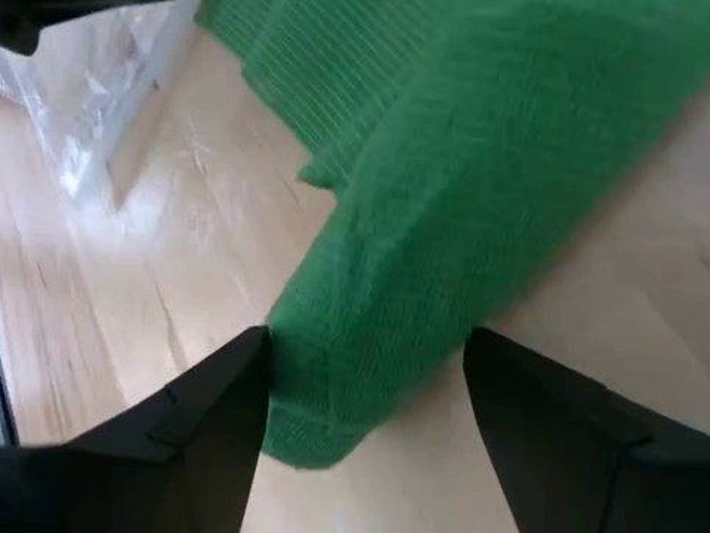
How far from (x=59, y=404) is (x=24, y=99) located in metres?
0.169

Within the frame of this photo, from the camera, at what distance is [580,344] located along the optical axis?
0.104 meters

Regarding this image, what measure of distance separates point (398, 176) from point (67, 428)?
0.693 feet

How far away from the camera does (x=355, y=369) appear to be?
0.345 ft

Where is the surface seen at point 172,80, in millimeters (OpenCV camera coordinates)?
(-71, -72, 183)

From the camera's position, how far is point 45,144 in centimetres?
24.1

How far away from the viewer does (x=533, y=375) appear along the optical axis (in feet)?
0.264

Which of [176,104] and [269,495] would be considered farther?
[176,104]

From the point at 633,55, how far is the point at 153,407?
0.332 ft

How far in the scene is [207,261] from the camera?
168 mm

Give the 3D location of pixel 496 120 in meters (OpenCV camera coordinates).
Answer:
(0.027, -0.028, 0.094)

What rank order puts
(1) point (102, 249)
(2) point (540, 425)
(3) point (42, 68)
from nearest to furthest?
(2) point (540, 425) < (1) point (102, 249) < (3) point (42, 68)

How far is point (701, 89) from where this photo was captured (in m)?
0.094

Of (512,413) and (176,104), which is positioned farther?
(176,104)

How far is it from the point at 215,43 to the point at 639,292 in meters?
0.155

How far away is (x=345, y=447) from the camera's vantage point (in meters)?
0.114

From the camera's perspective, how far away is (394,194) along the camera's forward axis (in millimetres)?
99

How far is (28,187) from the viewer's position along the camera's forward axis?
0.249m

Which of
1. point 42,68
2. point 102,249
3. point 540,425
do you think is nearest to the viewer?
point 540,425

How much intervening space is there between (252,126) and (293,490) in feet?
0.382

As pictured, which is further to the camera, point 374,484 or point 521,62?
point 374,484

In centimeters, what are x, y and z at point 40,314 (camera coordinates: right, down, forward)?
(-16.2, 2.5, 23.7)

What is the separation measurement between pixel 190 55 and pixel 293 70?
58mm
